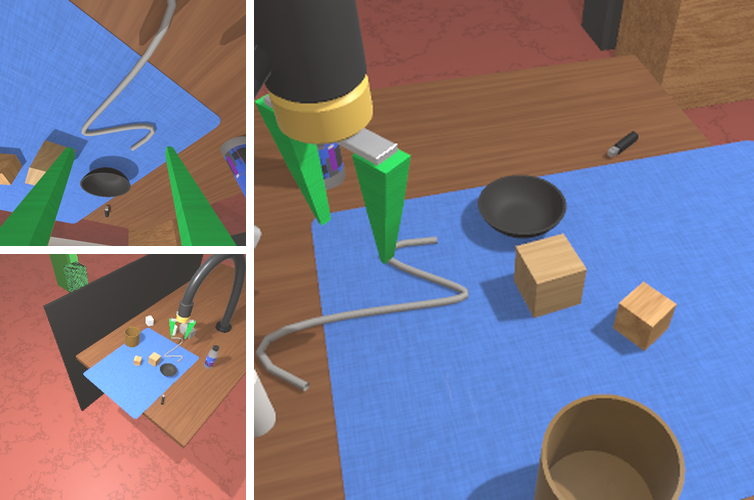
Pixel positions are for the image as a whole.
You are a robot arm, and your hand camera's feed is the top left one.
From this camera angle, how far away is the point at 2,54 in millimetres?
160

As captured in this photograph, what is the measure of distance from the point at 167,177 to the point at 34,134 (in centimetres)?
24.3

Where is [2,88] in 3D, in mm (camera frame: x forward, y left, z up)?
(186, 135, 39)

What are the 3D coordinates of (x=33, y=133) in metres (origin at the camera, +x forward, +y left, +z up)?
(0.232, 0.126, -0.015)

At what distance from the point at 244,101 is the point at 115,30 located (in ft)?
0.559

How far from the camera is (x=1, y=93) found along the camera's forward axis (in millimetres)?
191

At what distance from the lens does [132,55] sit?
15.2 cm

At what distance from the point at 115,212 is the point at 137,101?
0.363m

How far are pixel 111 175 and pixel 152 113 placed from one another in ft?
0.514

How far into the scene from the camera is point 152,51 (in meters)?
0.142

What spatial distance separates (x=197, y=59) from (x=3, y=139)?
0.282 m

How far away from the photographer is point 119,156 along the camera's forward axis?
0.857 ft

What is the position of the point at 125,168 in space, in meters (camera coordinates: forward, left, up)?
(0.282, -0.005, -0.082)

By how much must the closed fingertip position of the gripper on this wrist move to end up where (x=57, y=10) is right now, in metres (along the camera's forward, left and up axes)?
(0.020, 0.052, 0.113)

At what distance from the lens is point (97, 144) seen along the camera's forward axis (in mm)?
242

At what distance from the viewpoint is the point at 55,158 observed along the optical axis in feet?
0.753

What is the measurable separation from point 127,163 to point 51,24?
216 mm

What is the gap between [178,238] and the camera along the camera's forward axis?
4.697ft

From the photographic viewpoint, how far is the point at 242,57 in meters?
0.147
